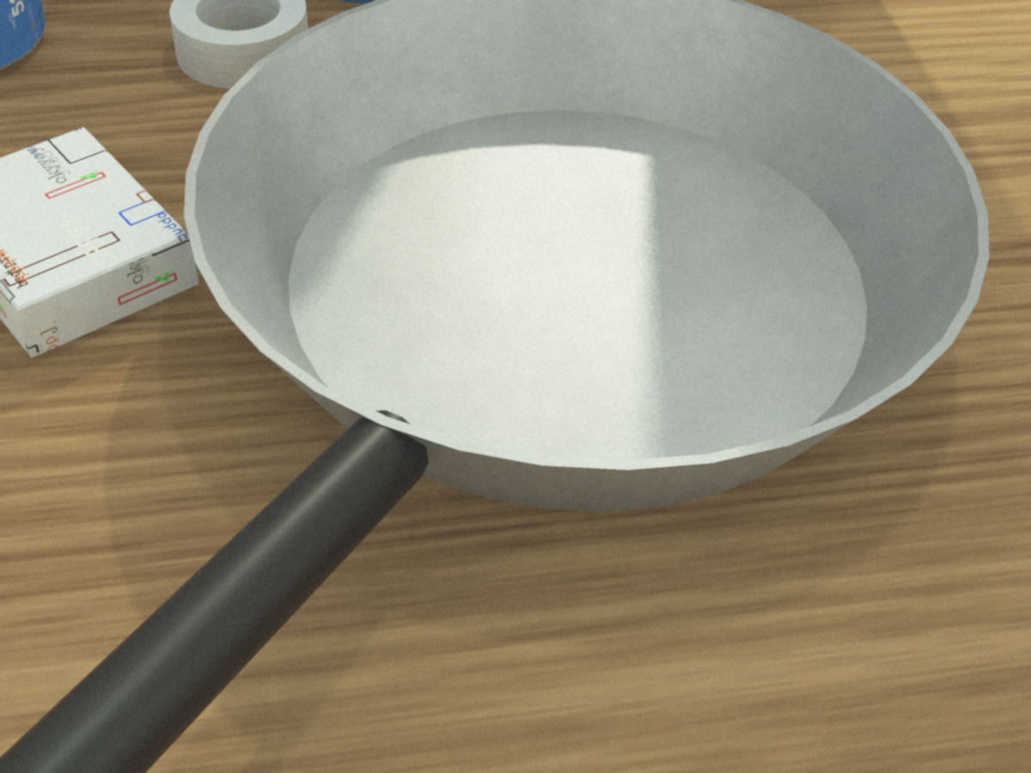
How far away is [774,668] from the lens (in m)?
0.35

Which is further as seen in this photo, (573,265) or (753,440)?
(573,265)

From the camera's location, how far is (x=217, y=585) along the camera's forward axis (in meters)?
0.30

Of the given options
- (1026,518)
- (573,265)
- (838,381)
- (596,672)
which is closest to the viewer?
(596,672)

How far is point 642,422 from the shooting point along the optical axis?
0.41m

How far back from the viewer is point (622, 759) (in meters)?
0.34

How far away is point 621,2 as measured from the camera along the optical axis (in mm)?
507

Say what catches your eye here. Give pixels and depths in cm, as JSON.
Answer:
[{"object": "pan", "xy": [539, 285], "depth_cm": 44.8}]

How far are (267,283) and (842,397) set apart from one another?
17.7 cm

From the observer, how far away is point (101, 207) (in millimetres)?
442

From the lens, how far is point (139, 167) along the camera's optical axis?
0.49 metres

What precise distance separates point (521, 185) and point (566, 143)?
3.0 cm

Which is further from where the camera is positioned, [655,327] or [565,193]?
[565,193]

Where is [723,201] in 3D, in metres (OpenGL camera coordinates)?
(0.072, 0.064, -0.483)

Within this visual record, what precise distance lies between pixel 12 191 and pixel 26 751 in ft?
0.79

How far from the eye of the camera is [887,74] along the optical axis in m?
0.47

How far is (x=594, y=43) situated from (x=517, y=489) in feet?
0.69

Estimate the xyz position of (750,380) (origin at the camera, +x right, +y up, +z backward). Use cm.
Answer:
(7.1, 0.2, -42.1)
